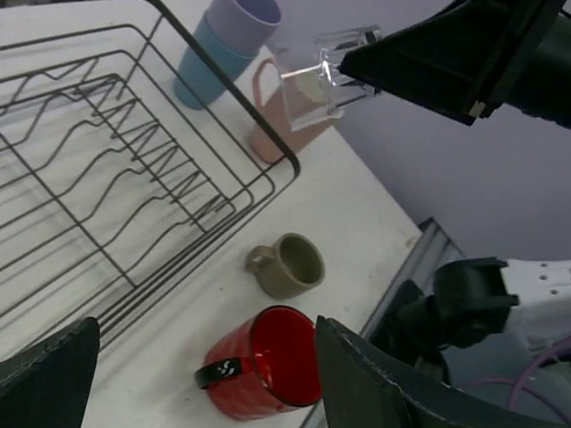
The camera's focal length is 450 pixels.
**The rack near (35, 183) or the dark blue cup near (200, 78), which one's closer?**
rack

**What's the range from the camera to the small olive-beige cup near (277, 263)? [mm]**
481

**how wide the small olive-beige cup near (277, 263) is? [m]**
0.079

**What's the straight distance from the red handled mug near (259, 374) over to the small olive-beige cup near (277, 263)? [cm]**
15.1

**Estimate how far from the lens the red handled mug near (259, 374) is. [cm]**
36.3

